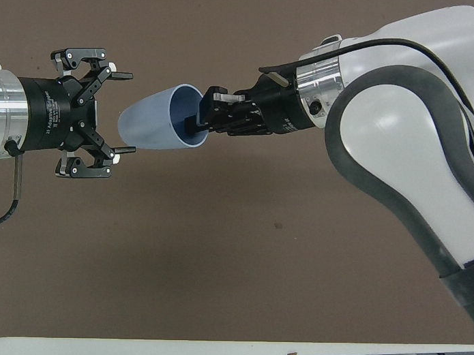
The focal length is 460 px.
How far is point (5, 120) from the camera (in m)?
0.411
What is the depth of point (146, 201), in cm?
84.0
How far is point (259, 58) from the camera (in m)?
0.864
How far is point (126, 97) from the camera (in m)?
0.855
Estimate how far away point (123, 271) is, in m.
0.827
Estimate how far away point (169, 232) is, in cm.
83.8
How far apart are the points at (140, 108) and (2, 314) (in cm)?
50.1
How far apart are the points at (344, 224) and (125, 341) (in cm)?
44.1
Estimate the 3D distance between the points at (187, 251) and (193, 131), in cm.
31.9
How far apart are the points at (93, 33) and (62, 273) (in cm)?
44.1
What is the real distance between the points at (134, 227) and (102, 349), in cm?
21.7
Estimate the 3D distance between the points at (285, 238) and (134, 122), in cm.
40.5
